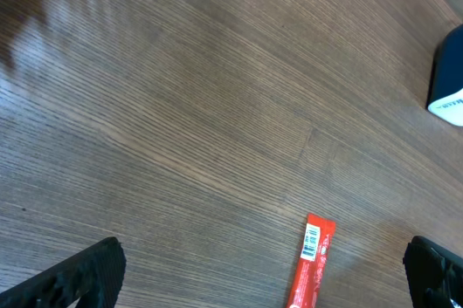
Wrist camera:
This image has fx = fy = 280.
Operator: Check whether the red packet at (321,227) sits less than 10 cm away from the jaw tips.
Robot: No
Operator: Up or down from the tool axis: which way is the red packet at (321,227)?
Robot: Down
